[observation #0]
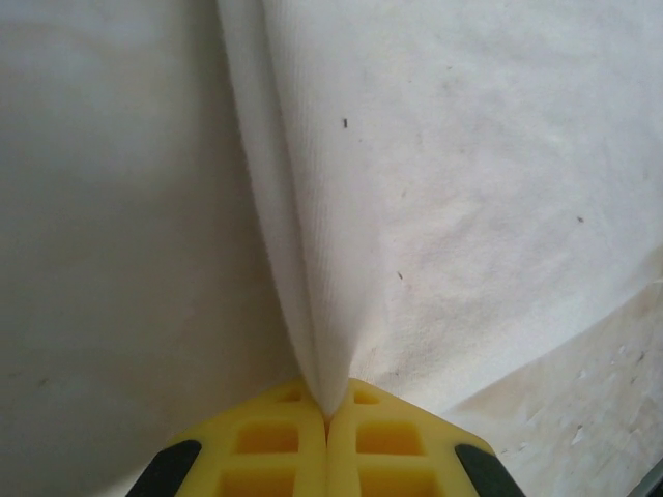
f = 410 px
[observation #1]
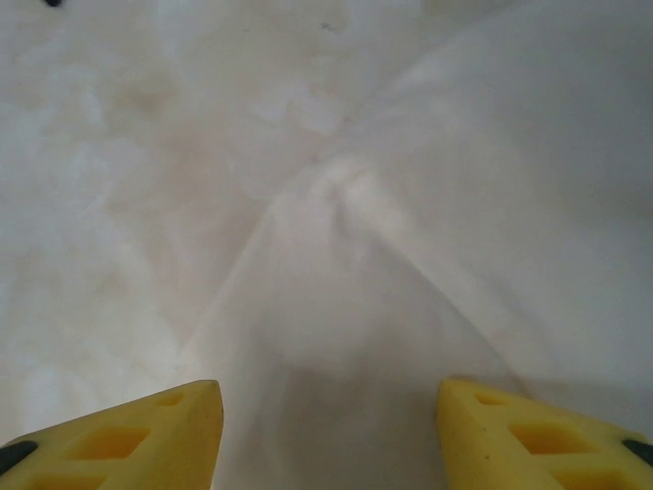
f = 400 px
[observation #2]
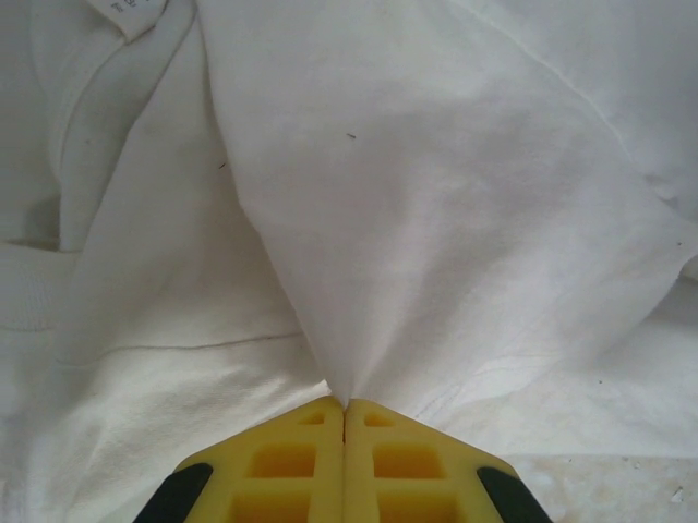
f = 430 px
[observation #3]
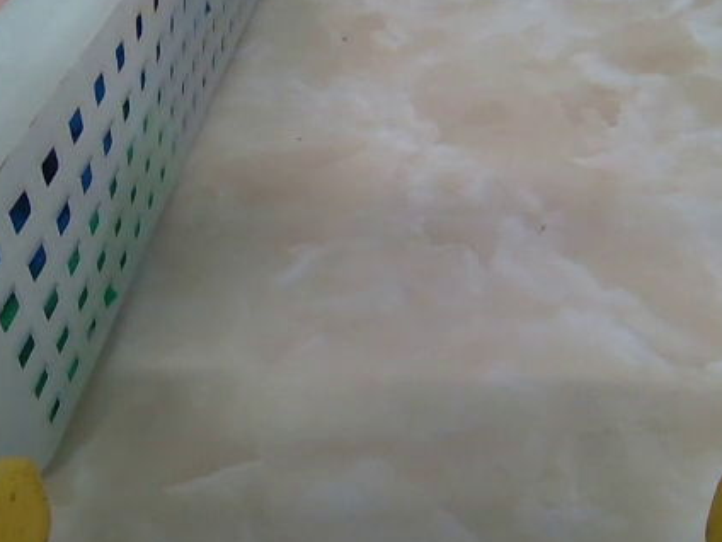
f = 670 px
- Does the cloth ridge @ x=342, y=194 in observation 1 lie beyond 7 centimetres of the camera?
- Yes.
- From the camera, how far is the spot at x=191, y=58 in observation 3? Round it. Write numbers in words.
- Nineteen centimetres.
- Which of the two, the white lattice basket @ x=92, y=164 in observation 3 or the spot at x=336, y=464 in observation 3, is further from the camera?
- The spot at x=336, y=464 in observation 3.
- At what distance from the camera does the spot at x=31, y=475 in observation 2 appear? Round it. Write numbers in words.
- Twelve centimetres.
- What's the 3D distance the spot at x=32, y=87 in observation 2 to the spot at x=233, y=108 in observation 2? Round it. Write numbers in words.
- Five centimetres.
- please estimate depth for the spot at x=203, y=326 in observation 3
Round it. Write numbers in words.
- Eighteen centimetres.
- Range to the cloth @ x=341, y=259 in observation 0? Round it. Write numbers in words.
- Ten centimetres.
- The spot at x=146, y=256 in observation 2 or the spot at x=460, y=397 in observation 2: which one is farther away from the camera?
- The spot at x=460, y=397 in observation 2.
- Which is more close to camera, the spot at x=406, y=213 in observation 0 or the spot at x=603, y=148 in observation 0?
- The spot at x=406, y=213 in observation 0.
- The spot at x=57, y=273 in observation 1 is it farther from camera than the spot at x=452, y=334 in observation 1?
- Yes.
